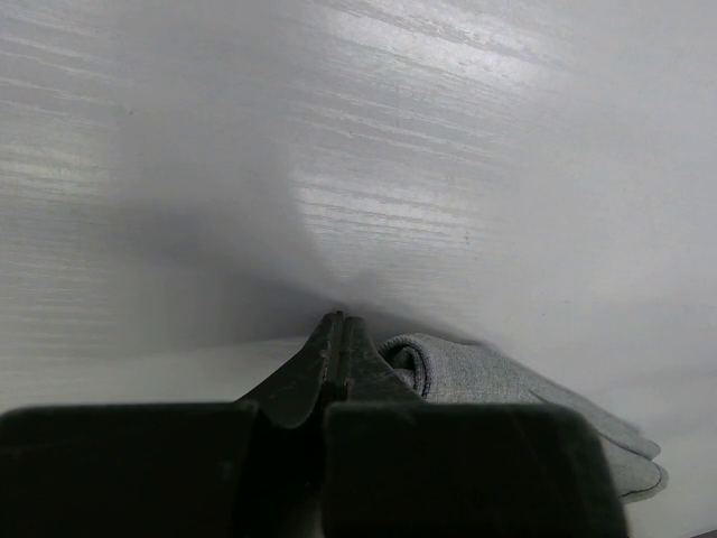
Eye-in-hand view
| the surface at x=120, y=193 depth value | 105mm |
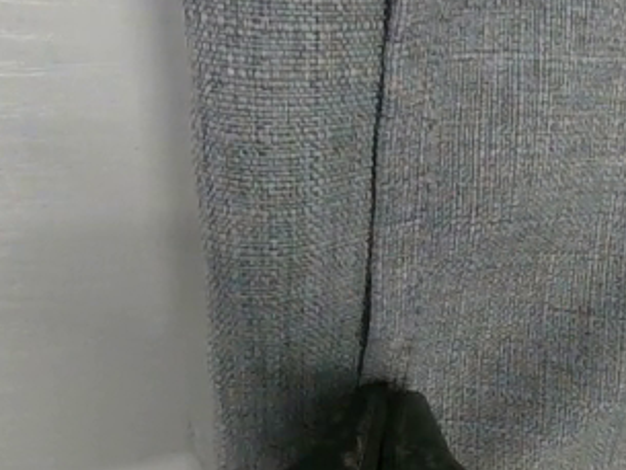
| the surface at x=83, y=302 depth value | 132mm |
